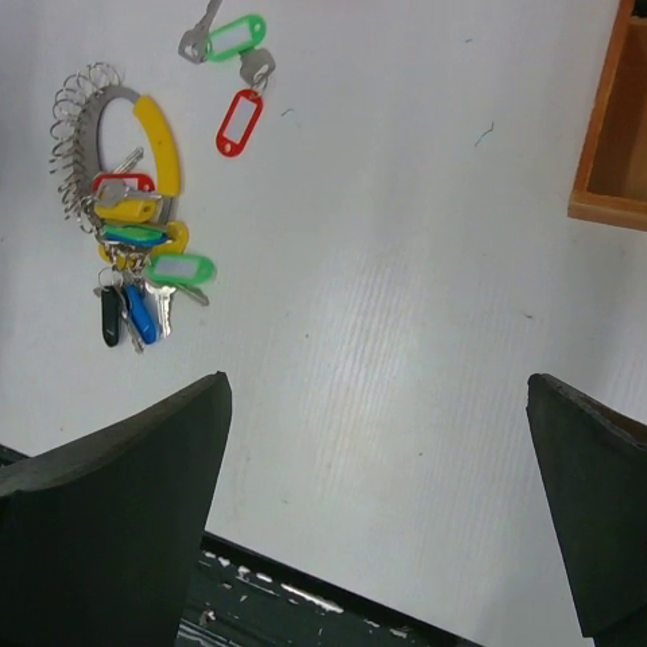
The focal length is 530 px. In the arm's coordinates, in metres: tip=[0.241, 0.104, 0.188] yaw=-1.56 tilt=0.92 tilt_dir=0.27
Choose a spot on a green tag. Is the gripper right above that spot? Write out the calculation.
Green tag: at (241, 34)
Going straight down, the gripper lands at: (477, 349)
Offset right in the picture ≈ -0.161 m
Offset up in the picture ≈ 0.217 m
Picture right, in the arm's axes = (cos(yaw), sin(yaw)) = (cos(-1.56), sin(-1.56)) = (0.011, -1.000)
Picture up, in the arm's axes = (-sin(yaw), cos(yaw)) = (1.000, 0.011)
Move = offset right · picture right + offset up · picture up = -0.161 · (0.011, -1.000) + 0.217 · (1.000, 0.011) = (0.215, 0.163) m
Goal = tip + move = (0.241, 0.104) + (0.215, 0.163) = (0.456, 0.267) m
Length of the move = √(0.215² + 0.163²) = 0.270 m
Lined up (within 0.02 m)? 0.270 ≥ 0.02, so no
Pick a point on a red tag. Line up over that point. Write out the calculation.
Red tag: at (241, 117)
Going straight down, the gripper lands at: (477, 349)
Offset right in the picture ≈ -0.162 m
Offset up in the picture ≈ 0.160 m
Picture right, in the arm's axes = (cos(yaw), sin(yaw)) = (cos(-1.56), sin(-1.56)) = (0.011, -1.000)
Picture up, in the arm's axes = (-sin(yaw), cos(yaw)) = (1.000, 0.011)
Move = offset right · picture right + offset up · picture up = -0.162 · (0.011, -1.000) + 0.160 · (1.000, 0.011) = (0.158, 0.164) m
Goal = tip + move = (0.241, 0.104) + (0.158, 0.164) = (0.399, 0.268) m
Length of the move = √(0.158² + 0.164²) = 0.228 m
Lined up already (within 0.02 m)? 0.228 ≥ 0.02, so no
